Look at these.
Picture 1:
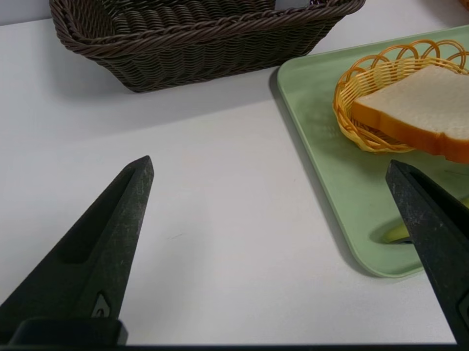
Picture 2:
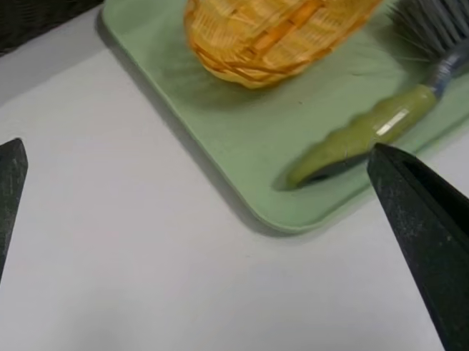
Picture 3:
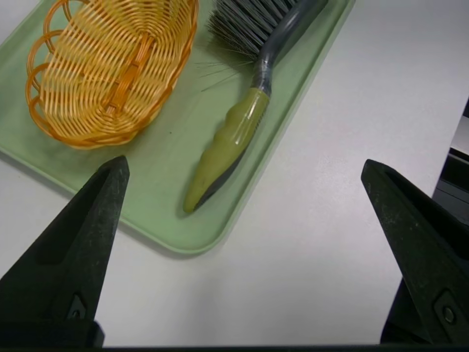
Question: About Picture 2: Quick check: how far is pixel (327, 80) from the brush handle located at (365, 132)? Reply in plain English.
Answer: Pixel (327, 80) and the brush handle located at (365, 132) sit about 7.1 cm from each other.

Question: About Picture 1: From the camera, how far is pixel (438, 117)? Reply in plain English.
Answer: By my estimate, pixel (438, 117) is 26.5 cm from the camera.

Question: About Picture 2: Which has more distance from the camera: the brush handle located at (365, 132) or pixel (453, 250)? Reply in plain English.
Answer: When pixel (453, 250) and the brush handle located at (365, 132) are compared by camera distance, the farther is the brush handle located at (365, 132).

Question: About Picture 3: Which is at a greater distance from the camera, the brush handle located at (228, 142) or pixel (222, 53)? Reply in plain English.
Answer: Looking at the brush handle located at (228, 142) and pixel (222, 53), the one further back is pixel (222, 53).

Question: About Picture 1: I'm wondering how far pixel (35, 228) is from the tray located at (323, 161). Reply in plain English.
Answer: Taking depth into account, the tray located at (323, 161) and pixel (35, 228) are 28.7 cm apart.

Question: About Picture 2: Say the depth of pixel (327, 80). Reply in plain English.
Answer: Relative to the camera, pixel (327, 80) sits at a depth of 37.3 cm.

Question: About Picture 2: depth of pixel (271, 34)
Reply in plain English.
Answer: Seen from the camera, pixel (271, 34) lies at a depth of 37.2 cm.

